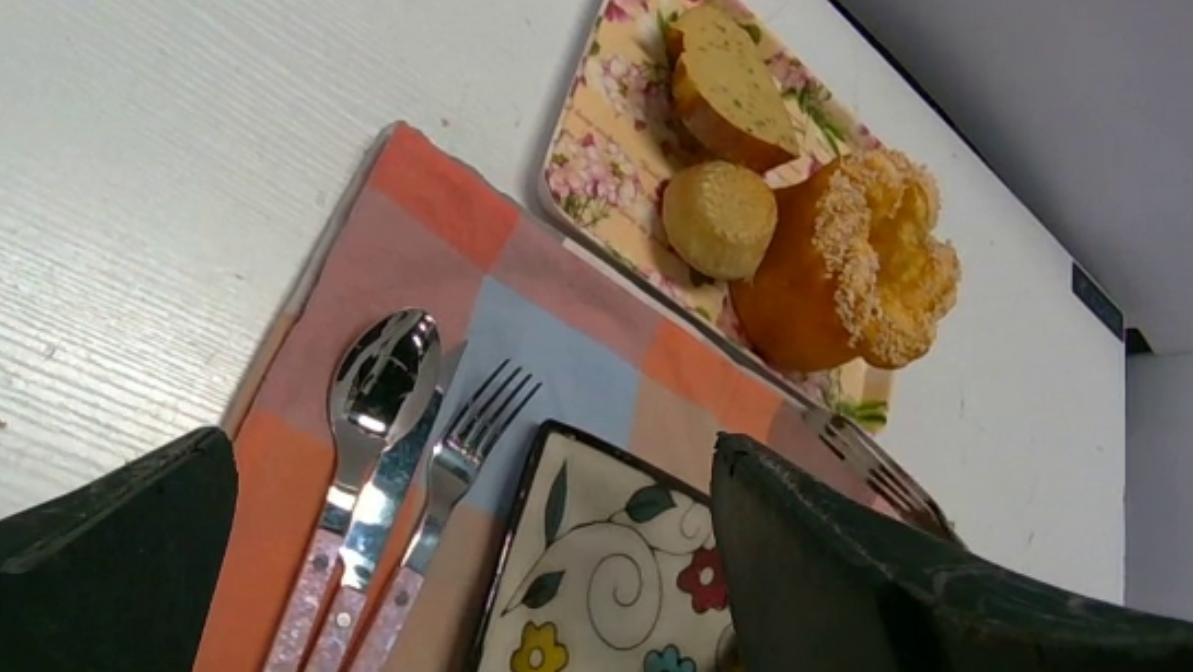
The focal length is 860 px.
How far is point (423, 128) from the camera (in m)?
0.404
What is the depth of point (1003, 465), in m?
0.660
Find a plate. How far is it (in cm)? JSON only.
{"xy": [616, 147], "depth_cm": 47.0}
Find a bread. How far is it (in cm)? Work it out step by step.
Position in the image: (727, 103)
Endpoints: (683, 14), (762, 171)
Size in the image = sqrt((762 - 683)**2 + (171 - 14)**2) = 176 px
Actual size ~ 9.9 cm
Distance = focal length * actual size / size in the image = 860 * 9.9 / 176 = 48.4 cm
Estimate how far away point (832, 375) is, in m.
0.547
